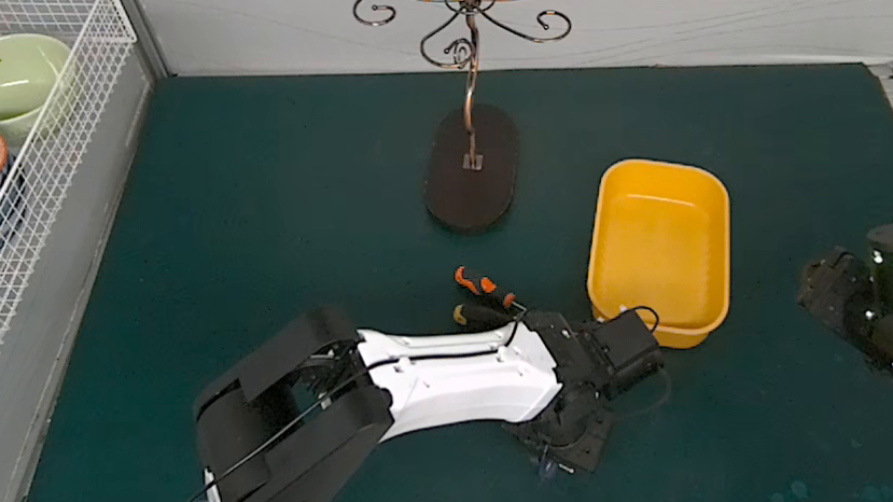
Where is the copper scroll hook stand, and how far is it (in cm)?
(452, 42), 79.8 cm
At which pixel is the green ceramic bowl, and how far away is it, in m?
(5, 81), 0.750 m
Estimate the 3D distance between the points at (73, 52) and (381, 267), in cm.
43.5
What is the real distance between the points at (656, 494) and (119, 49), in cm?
72.9
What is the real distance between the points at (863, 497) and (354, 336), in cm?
62.8
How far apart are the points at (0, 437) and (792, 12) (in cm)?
117.5
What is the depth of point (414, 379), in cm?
51.4
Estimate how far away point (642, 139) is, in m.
1.159
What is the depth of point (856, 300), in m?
0.689
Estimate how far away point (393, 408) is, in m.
0.486
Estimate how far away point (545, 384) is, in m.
0.603
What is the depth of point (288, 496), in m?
0.460
